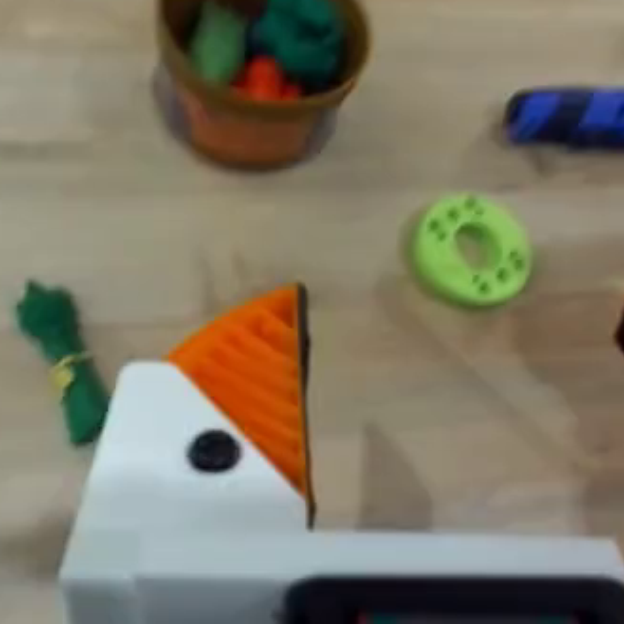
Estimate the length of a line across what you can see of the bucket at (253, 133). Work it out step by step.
Real size ≈ 13.6 cm
Edges: (160, 55), (367, 55)
Size in pixels = 367 − 160 = 207 px
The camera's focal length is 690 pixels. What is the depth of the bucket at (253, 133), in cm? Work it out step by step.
Depth = focal length × real size ÷ size in pixels = 690 × 13.6 ÷ 207 = 45.3 cm
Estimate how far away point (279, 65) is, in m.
0.47
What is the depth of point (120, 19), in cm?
53.6
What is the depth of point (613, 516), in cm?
47.5
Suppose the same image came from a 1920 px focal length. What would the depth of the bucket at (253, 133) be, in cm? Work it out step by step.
Depth = focal length × real size ÷ size in pixels = 1920 × 13.6 ÷ 207 = 126.1 cm
